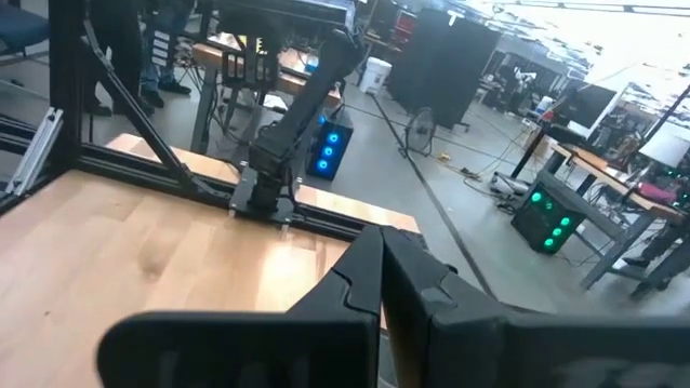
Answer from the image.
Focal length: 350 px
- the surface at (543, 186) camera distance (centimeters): 356.4
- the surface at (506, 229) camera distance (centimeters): 352.2
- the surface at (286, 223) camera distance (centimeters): 69.5
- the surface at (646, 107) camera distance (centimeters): 332.6
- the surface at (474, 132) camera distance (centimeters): 549.1
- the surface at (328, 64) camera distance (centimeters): 67.2
